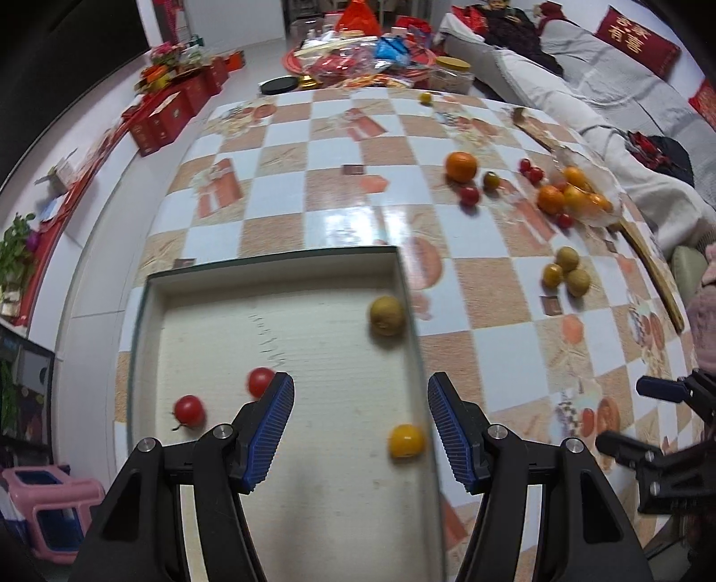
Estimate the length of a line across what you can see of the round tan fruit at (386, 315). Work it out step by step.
True size ≈ 2.7 cm
Endpoints: (384, 296), (389, 335)
Apparent size = √((389 − 384)² + (335 − 296)²) = 39 px
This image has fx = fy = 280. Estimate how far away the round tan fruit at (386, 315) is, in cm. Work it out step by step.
Distance = focal length × true size ÷ apparent size = 280 × 2.7 ÷ 39 = 19.4 cm
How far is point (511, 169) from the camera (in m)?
0.293
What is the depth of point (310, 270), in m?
0.206
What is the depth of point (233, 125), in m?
0.328
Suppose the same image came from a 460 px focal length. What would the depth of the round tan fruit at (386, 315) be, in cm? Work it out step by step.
Distance = focal length × true size ÷ apparent size = 460 × 2.7 ÷ 39 = 31.8 cm
